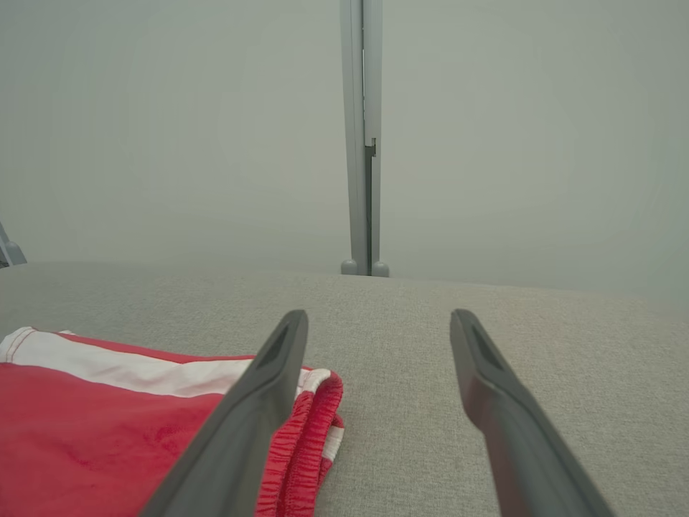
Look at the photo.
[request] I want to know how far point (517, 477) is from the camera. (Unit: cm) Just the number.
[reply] 5.7
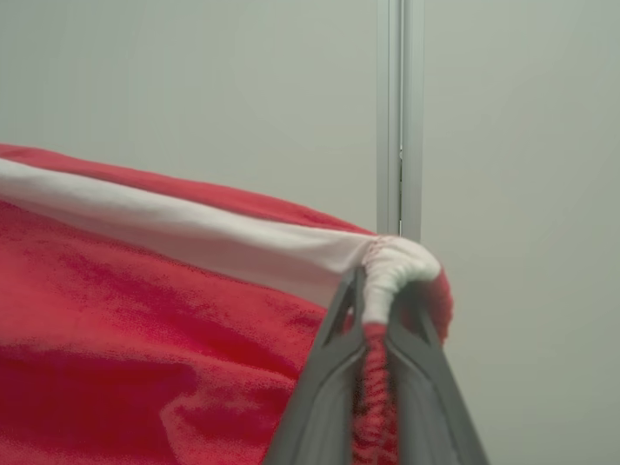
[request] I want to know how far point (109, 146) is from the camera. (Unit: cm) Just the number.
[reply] 89.3
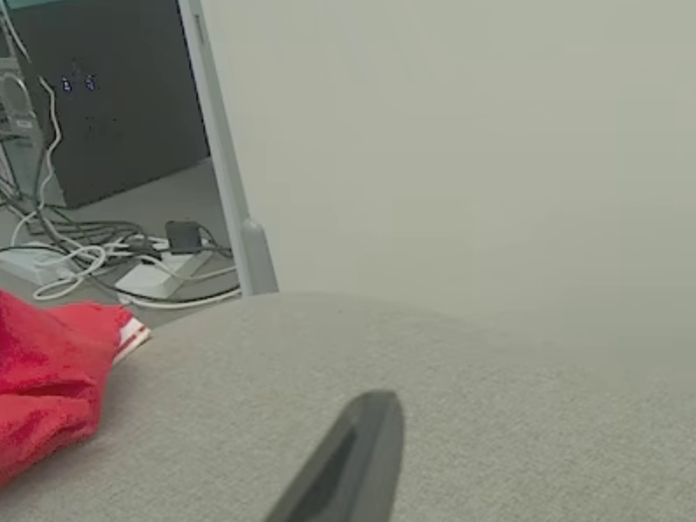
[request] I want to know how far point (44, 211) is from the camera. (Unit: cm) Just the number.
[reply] 234.5
